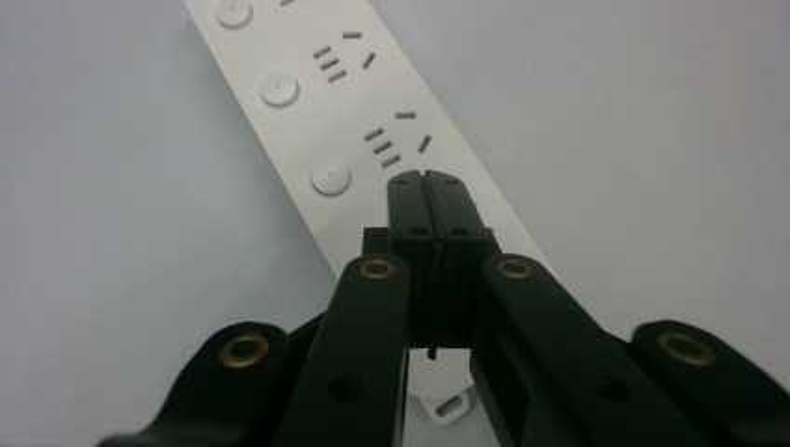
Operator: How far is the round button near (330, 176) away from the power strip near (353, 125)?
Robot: 0.023 m
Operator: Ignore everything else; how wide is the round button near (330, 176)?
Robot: 0.014 m
